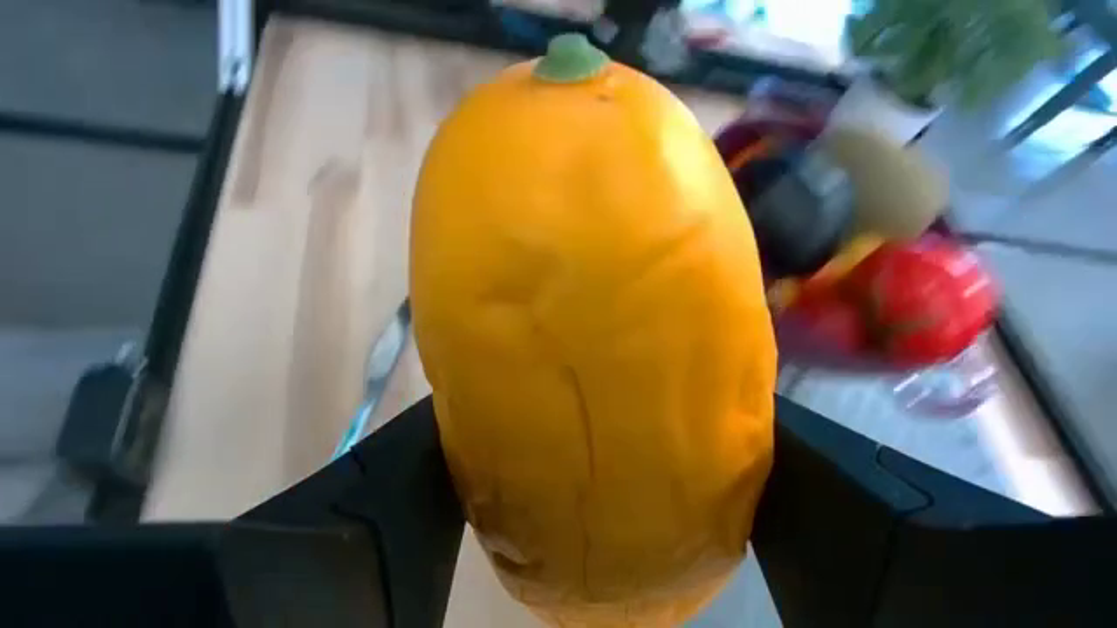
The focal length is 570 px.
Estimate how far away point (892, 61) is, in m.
0.565
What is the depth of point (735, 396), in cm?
7.3
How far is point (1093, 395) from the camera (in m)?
1.947
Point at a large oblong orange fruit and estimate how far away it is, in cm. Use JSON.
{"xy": [596, 339], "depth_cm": 6.6}
